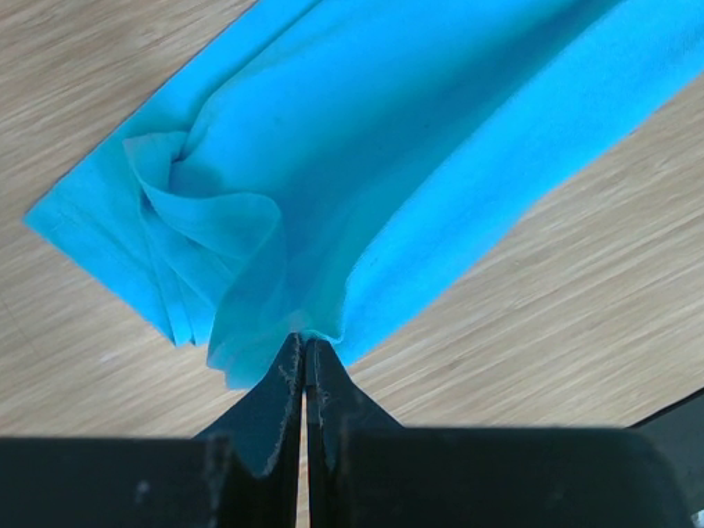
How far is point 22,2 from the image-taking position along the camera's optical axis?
8.35 inches

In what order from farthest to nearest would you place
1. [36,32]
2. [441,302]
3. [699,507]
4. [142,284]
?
[699,507]
[441,302]
[142,284]
[36,32]

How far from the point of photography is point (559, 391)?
0.350 metres

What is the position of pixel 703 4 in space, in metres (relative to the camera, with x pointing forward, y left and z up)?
(0.266, -0.164, 0.121)

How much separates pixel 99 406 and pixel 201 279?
9.2 cm

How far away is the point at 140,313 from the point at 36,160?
3.31 inches

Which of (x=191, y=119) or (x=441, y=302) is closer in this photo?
(x=191, y=119)

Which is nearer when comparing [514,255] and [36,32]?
[36,32]

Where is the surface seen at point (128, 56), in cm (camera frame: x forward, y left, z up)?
(22.8, 9.6, 8.9)

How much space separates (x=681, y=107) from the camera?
304 mm

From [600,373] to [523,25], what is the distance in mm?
218

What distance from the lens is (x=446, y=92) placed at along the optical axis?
0.870 feet

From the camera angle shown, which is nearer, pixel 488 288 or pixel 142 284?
pixel 142 284

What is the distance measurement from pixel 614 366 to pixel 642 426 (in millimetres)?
58

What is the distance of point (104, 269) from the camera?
0.250m

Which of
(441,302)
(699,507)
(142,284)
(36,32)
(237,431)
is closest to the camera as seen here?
(237,431)

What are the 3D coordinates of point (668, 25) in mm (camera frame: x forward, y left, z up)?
(263, -147, 111)

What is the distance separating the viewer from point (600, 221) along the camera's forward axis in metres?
0.315

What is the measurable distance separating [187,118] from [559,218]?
0.667 feet

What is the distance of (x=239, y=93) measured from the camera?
0.784 feet

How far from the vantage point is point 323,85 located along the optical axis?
25.0 centimetres

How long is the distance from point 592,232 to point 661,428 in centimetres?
16.7

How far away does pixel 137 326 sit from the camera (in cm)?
26.7
